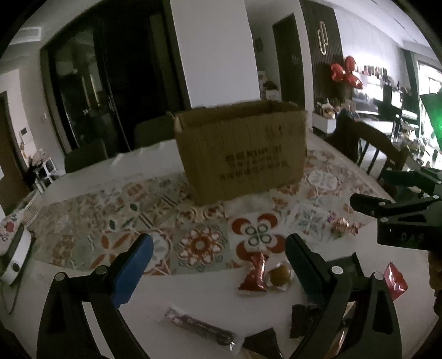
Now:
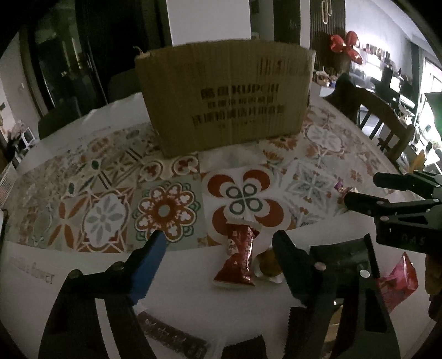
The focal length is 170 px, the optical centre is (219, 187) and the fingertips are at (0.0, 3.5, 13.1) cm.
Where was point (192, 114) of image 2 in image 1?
[218, 173]
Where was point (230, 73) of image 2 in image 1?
[245, 141]
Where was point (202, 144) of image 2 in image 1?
[226, 195]
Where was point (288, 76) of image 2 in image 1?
[288, 137]
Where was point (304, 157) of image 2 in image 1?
[305, 199]
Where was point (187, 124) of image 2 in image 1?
[215, 180]
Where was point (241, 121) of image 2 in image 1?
[255, 176]
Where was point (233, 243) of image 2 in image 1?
[251, 263]
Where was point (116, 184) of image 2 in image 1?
[158, 225]
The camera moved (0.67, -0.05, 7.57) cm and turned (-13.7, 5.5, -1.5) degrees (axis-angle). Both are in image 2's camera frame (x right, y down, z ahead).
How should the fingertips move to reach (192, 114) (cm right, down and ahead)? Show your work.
In image 1: (218, 173)
Lens distortion: too large to triangulate
Depth ≈ 19.3 cm
Right of the camera ≈ -3.2 cm
Down from the camera ≈ -9.0 cm
Offset = (right, down, depth) - fingertips = (-3.2, -9.0, 19.3) - (0.0, 3.5, 13.1) = (-3.2, -12.5, 6.2) cm
Would the fingertips close on that exact spot? no
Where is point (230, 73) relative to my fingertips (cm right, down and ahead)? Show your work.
In image 1: (245, 141)
Lens distortion: too large to triangulate
Depth ≈ 16.0 cm
Right of the camera ≈ 1.3 cm
Down from the camera ≈ -12.9 cm
Offset = (right, down, depth) - fingertips = (1.3, -12.9, 16.0) - (0.0, 3.5, 13.1) = (1.3, -16.4, 2.9) cm
Would the fingertips close on that exact spot? no
